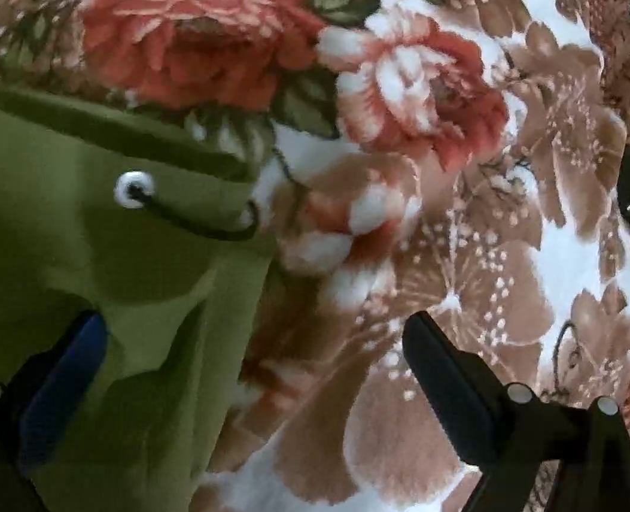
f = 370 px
farther from lens, the spot at pixel (502,278) or the white eyelet: The spot at pixel (502,278)
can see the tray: False
